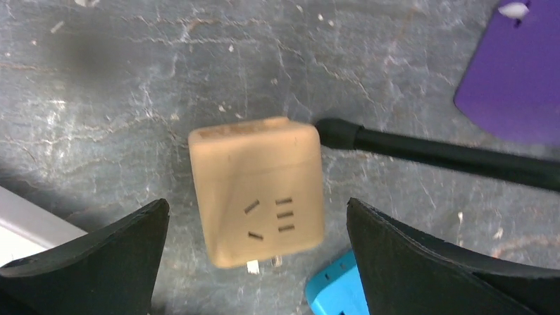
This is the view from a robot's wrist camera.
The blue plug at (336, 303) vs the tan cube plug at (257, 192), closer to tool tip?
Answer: The tan cube plug.
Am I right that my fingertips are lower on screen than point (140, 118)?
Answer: Yes.
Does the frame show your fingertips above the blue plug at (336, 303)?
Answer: Yes.
